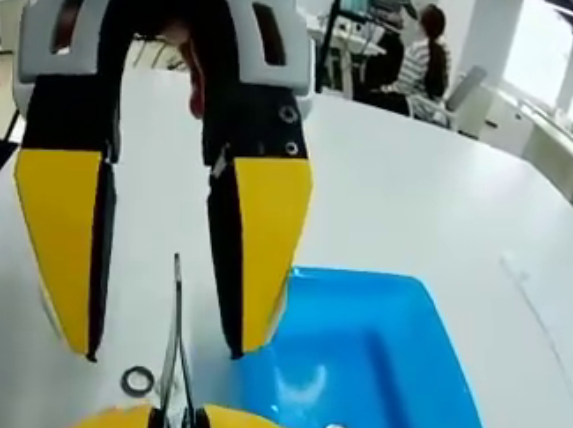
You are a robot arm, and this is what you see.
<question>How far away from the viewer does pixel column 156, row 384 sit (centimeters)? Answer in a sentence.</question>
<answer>Relative to the camera, pixel column 156, row 384 sits at a depth of 17.9 cm.</answer>
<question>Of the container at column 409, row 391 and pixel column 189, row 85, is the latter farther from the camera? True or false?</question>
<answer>True</answer>
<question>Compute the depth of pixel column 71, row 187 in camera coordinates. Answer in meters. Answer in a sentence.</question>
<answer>The camera is separated from pixel column 71, row 187 by 0.072 m.</answer>
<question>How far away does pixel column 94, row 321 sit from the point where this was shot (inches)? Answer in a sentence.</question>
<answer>The camera sees pixel column 94, row 321 at a depth of 2.9 in.</answer>
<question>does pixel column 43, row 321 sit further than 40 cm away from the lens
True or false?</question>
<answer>False</answer>
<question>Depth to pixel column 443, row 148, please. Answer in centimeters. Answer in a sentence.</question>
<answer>The z-distance from the camera to pixel column 443, row 148 is 69.7 cm.</answer>
